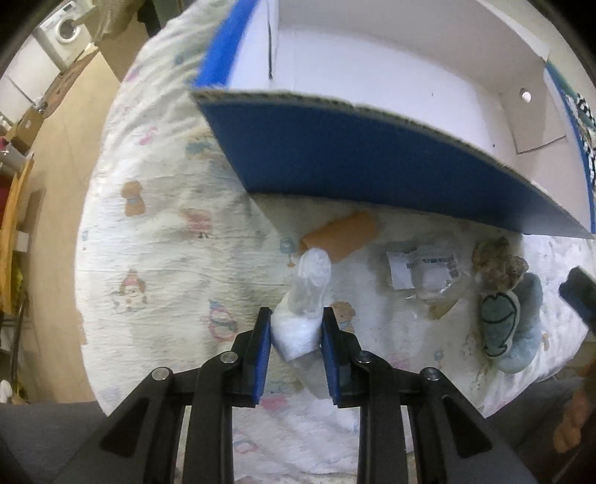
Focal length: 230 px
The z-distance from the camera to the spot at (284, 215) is 6.0 inches.
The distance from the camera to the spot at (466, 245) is 6.6 inches.
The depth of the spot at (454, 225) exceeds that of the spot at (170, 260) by 1.1 inches.
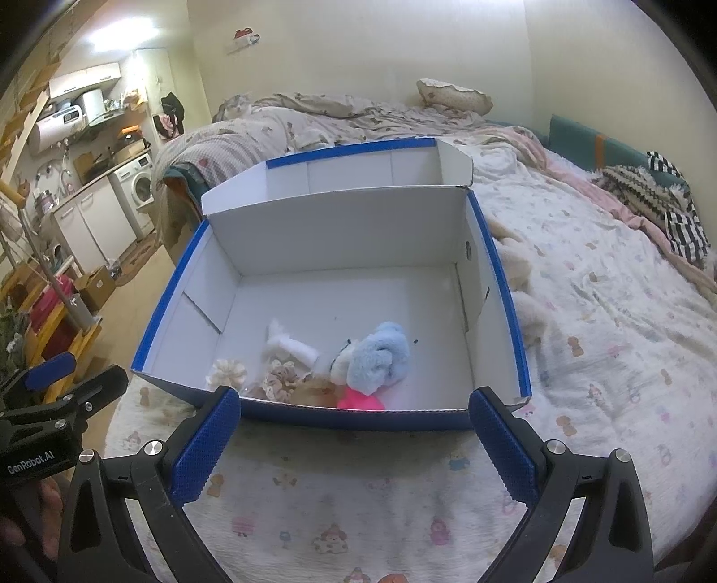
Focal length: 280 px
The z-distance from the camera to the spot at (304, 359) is 11.8 inches.
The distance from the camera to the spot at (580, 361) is 9.8 inches.
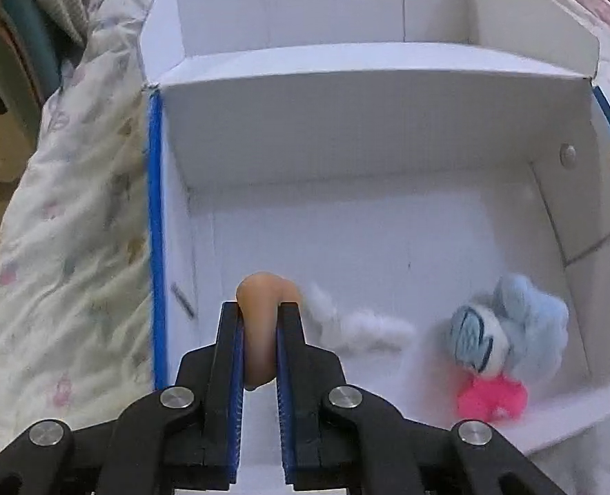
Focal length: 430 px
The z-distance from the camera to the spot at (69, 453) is 2.5 inches.
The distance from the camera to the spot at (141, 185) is 14.4 inches.
